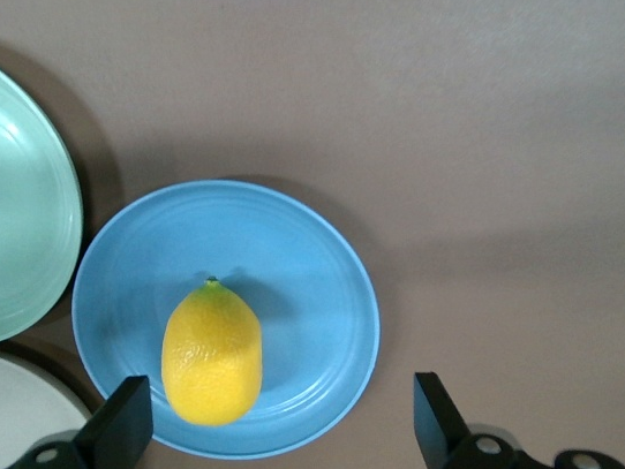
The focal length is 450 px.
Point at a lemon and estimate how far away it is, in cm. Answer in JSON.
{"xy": [212, 354], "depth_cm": 25.3}
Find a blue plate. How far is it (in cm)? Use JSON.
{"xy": [322, 285], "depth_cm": 29.0}
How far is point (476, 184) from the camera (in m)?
0.283
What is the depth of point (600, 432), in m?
0.324
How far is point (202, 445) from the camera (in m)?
0.315
